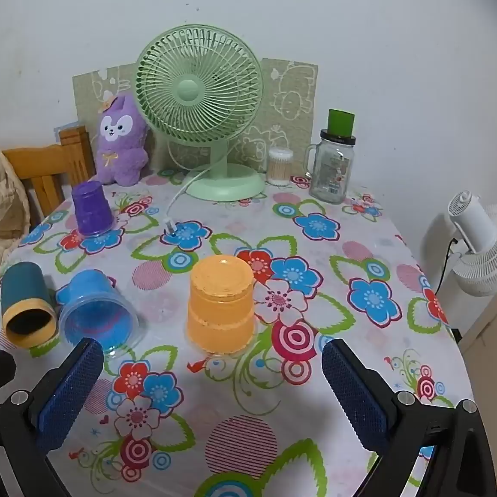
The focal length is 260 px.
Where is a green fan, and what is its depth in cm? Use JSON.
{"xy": [198, 109], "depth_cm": 35.1}
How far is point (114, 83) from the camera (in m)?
0.497
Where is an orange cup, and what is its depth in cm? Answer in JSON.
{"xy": [219, 310], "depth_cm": 20.9}
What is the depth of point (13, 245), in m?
0.614
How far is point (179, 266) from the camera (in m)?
0.345
